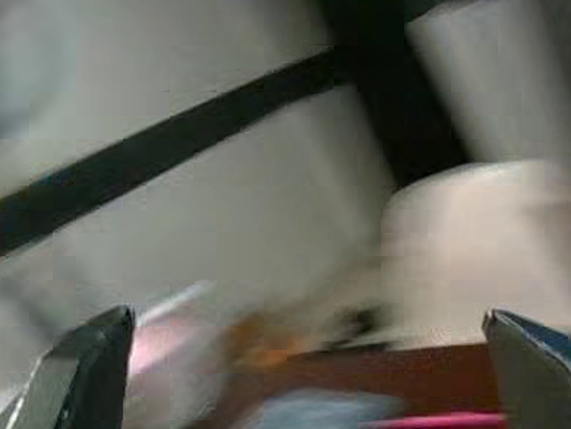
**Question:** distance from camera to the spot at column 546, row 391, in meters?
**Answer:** Roughly 0.090 m.

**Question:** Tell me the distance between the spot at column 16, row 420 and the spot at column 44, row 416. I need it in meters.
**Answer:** Estimated: 0.004 m.

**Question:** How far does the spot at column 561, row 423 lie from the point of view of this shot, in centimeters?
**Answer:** Somewhere near 8.4 cm.

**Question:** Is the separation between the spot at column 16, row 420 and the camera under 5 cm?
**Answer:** no

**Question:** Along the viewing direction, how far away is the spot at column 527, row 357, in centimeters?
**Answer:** The camera is 9.7 cm from the spot at column 527, row 357.

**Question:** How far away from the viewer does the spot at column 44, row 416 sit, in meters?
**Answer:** It's 0.074 m away.

